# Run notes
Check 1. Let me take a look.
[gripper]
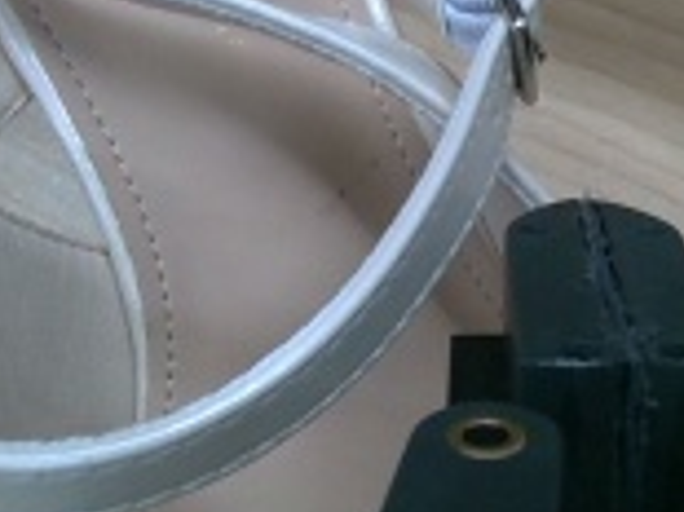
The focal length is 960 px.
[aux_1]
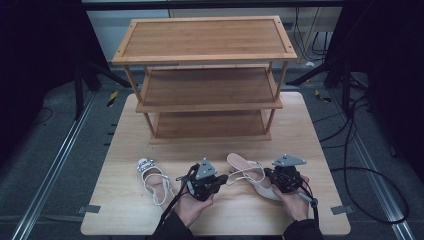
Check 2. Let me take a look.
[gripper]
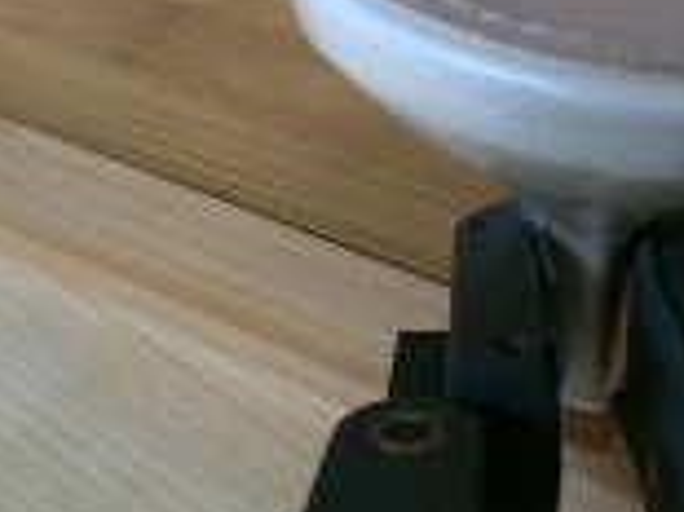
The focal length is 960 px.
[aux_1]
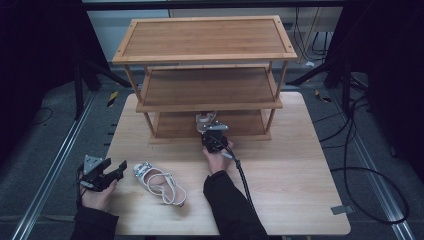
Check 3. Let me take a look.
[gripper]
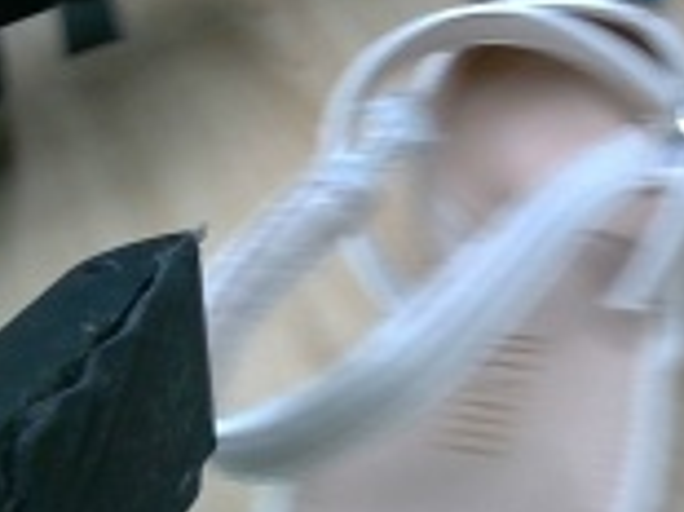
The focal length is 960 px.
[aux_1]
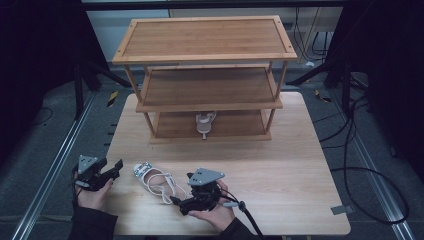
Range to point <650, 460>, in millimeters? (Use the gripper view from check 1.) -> 78 mm
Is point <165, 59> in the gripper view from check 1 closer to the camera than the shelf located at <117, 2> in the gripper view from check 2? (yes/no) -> Yes
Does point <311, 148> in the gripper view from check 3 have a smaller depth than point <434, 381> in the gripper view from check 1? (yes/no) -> No
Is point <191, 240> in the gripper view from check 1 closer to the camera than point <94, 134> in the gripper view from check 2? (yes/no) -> Yes
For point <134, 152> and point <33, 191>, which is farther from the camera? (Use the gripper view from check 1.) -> Point <33, 191>
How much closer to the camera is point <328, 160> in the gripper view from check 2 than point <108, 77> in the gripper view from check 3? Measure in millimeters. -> 167 mm
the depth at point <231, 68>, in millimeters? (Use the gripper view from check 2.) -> 181 mm
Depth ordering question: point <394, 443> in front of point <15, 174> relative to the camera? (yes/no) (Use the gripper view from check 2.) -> Yes
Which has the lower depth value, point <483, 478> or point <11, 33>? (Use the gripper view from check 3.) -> Point <483, 478>
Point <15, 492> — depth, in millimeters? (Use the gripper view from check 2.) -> 142 mm
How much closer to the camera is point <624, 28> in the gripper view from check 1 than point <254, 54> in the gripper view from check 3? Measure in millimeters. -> 150 mm
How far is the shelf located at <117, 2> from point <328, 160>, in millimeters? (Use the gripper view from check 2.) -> 67 mm
